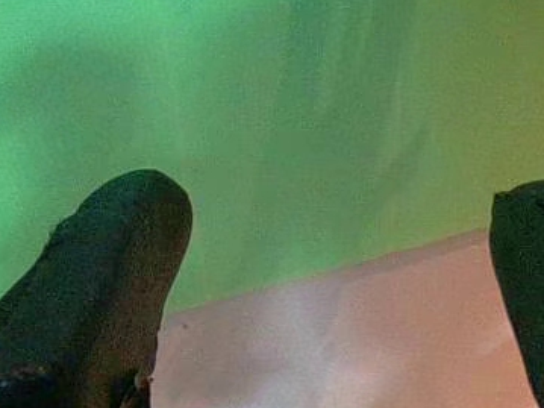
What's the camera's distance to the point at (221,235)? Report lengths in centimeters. 32.7 cm
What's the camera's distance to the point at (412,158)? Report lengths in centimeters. 34.0 cm
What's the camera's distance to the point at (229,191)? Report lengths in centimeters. 31.1 cm
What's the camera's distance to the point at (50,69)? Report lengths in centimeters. 24.4 cm
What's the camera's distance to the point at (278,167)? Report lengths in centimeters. 31.2 cm
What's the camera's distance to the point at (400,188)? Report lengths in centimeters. 35.2 cm
